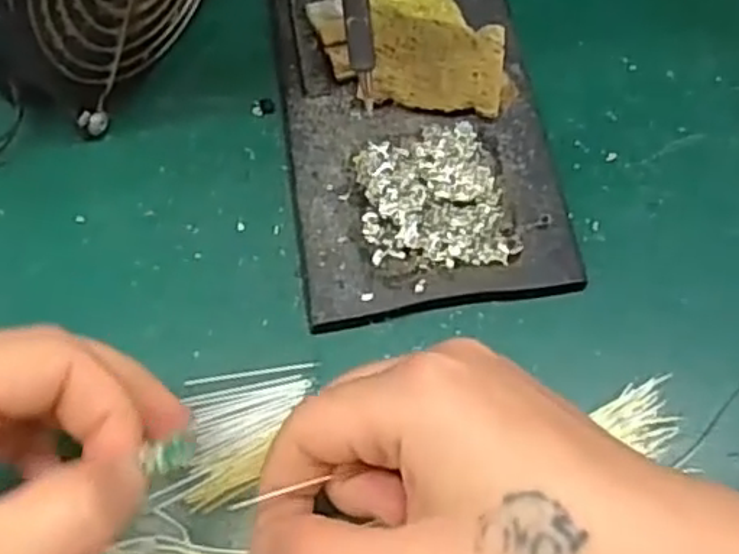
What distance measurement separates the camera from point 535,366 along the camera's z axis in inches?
11.45

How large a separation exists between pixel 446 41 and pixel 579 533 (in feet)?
0.632

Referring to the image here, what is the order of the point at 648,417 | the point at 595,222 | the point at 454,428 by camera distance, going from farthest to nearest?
the point at 595,222 → the point at 648,417 → the point at 454,428

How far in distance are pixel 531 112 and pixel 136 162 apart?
6.19 inches

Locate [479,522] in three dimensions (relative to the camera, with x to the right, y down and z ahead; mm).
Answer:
(26, 57, 200)

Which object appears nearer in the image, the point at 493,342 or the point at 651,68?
the point at 493,342

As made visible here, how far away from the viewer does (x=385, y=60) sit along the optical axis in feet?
1.021

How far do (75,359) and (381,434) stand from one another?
80mm

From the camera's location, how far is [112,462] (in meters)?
0.214

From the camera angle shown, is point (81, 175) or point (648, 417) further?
point (81, 175)

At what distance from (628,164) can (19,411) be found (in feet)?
0.760

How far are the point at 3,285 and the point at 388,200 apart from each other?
0.142 metres

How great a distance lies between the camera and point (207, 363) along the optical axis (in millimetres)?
294

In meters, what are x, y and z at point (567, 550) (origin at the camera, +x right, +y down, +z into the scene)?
(0.046, 0.063, 0.196)

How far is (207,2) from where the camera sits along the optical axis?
1.121 feet

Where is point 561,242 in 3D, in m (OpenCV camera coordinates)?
(0.071, -0.013, 0.298)

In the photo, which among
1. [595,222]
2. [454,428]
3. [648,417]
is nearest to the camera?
[454,428]

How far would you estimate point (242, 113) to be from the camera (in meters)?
0.330

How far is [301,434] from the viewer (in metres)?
0.233

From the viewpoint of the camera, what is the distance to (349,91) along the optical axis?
1.045ft

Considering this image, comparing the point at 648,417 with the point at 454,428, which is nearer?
the point at 454,428

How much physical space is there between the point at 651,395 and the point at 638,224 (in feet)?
0.220

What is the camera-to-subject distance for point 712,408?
0.931ft
